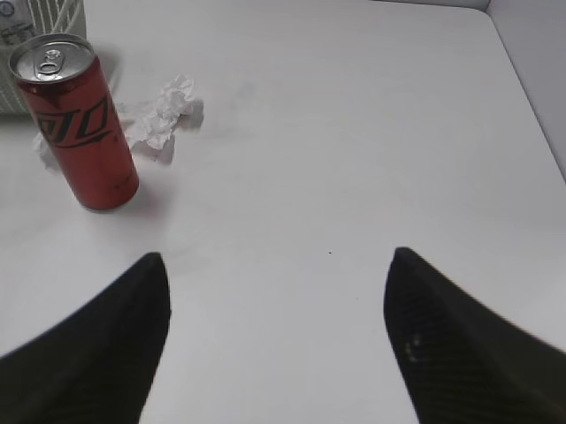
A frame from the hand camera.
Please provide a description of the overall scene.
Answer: A red beverage can stands on a plain white surface, with a crumpled white tissue lying behind it. Part of a light-coloured, slatted object is visible in the upper left corner. Two dark gripper fingers extend into view from the bottom of the image, with nothing between them.
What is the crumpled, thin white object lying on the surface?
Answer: It appears to be a crumpled tissue.
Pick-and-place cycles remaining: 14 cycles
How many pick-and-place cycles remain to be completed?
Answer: 14 cycles remain.
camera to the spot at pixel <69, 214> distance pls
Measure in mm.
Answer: ~380 millimeters
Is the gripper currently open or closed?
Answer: The gripper is open.
